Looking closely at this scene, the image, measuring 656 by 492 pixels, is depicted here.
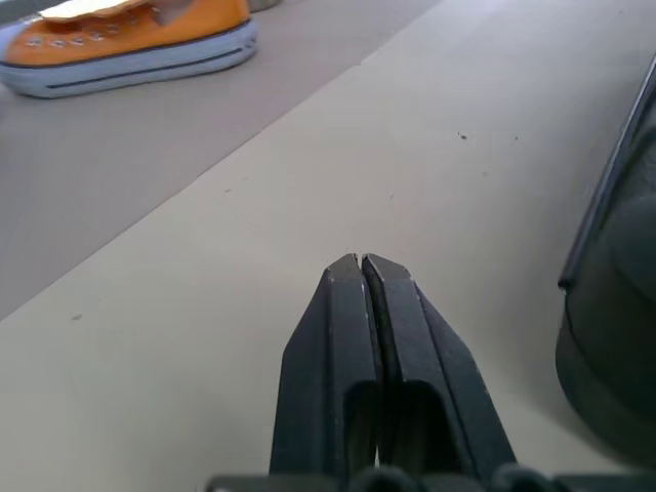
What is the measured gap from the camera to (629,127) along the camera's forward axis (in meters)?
0.161

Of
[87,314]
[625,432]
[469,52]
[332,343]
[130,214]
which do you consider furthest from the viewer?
[469,52]

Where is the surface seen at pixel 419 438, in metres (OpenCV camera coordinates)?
(0.015, 0.030, 0.064)

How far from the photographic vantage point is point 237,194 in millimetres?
215

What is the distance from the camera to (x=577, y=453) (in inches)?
4.21

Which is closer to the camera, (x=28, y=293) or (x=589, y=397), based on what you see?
(x=589, y=397)

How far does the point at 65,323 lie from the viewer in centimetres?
17.0

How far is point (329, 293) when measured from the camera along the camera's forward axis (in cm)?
7.3

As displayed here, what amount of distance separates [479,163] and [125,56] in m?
0.318

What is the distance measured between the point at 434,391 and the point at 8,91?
541 mm

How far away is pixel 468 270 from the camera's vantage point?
14.6cm

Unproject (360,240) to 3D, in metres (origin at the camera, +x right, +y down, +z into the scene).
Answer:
(0.014, -0.003, 0.169)

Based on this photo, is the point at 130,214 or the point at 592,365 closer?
the point at 592,365

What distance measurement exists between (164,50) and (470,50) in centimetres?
25.0

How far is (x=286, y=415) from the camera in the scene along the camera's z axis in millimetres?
58

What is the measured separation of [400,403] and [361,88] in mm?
265

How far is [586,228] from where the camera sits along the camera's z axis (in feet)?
0.413

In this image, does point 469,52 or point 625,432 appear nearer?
point 625,432

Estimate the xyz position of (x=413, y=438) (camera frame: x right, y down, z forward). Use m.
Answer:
(0.014, 0.031, 0.064)

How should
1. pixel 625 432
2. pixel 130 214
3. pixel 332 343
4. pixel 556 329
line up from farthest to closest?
pixel 130 214 → pixel 556 329 → pixel 625 432 → pixel 332 343

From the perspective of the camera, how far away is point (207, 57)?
333 millimetres

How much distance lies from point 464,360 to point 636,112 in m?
0.168

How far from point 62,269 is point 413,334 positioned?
0.196m
